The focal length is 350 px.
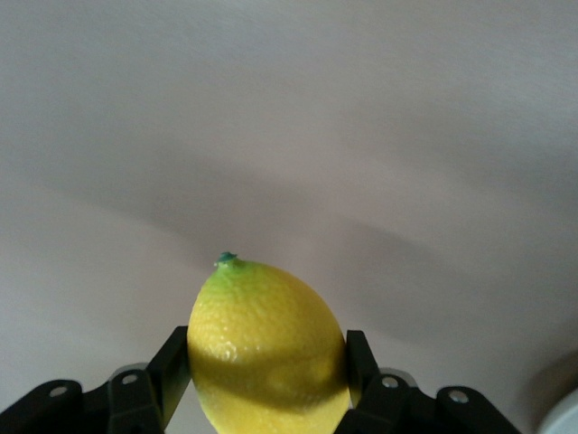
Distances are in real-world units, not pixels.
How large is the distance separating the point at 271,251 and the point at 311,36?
0.14m

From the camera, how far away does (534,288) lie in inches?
8.79

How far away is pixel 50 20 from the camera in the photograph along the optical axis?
22.1cm

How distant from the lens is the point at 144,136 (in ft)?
0.79

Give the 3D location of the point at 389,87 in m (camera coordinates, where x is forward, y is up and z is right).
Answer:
(0.196, 0.075, 0.055)

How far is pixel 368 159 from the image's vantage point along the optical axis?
0.702 feet

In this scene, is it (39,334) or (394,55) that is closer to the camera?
(394,55)

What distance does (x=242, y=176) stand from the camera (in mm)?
236

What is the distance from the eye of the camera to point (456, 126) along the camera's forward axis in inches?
7.74

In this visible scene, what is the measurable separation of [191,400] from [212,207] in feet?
0.68

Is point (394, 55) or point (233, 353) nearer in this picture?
point (233, 353)

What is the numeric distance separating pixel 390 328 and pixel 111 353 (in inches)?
10.42

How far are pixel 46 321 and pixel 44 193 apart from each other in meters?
0.14

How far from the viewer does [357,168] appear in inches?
8.57

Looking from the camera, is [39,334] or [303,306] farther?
[39,334]

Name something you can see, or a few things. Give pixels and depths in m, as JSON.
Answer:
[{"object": "firm lemon", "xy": [265, 349], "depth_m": 0.115}]

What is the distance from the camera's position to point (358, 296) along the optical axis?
253 millimetres

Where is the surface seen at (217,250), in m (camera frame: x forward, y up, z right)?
(0.264, -0.023, -0.056)
